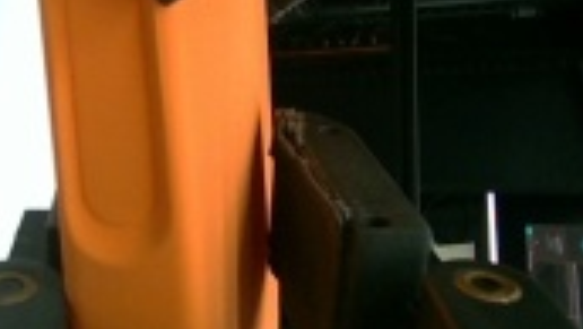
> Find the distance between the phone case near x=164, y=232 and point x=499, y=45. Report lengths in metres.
2.069
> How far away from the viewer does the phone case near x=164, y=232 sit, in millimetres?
58
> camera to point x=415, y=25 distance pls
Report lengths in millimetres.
1206
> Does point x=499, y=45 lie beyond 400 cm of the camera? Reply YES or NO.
NO
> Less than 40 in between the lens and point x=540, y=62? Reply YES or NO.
NO
